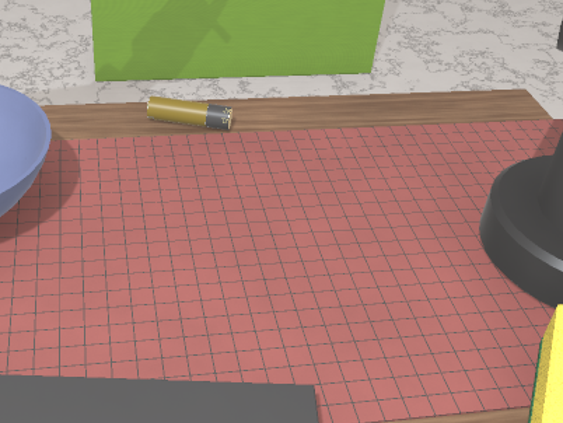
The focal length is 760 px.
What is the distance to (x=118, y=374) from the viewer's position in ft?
1.315

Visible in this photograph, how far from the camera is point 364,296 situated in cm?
46.9

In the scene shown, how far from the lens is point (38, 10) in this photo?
2.167m

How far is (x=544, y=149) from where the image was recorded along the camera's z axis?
24.52 inches

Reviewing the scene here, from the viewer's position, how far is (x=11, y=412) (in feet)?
1.144

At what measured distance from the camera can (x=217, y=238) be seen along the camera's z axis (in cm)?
49.6
